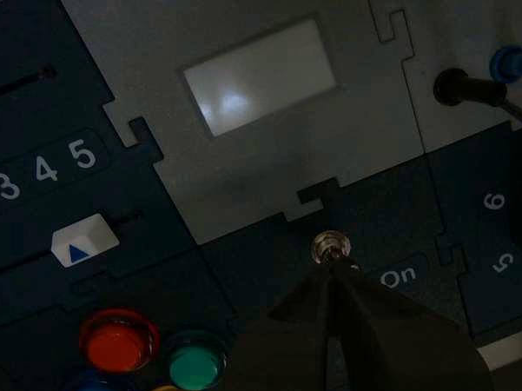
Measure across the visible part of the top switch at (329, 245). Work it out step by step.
Physical size: about 1.6 cm
Edges: (311, 250), (349, 240)
Size in pixels = sqrt((349 - 311)^2 + (250 - 240)^2) = 39 px
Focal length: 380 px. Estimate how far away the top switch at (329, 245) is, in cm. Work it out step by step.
Depth = focal length * physical size / size in pixels = 380 * 1.6 / 39 = 15.6 cm
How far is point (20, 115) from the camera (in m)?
0.122
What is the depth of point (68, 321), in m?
0.151
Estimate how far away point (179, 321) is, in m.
0.157
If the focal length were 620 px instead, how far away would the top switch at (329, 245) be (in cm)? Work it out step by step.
Depth = focal length * physical size / size in pixels = 620 * 1.6 / 39 = 25.4 cm
